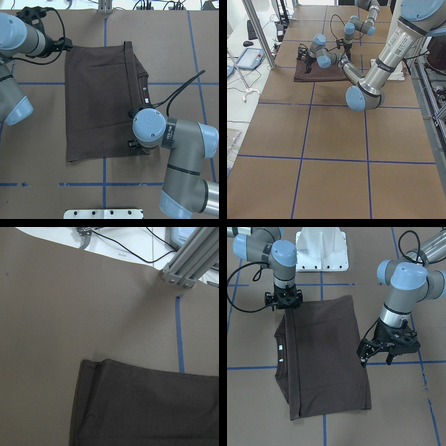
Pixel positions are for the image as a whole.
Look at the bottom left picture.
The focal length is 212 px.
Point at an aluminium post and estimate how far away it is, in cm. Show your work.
Pixel: (197, 254)
Endpoints: (186, 241), (211, 266)
Size in the image = sqrt((211 - 186)**2 + (266 - 241)**2) = 35 px
Actual size ~ 6.6 cm
Distance = focal length * actual size / size in the image = 212 * 6.6 / 35 = 40.0 cm
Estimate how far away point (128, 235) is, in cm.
63.5
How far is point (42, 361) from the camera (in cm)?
31.2
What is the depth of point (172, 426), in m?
0.315
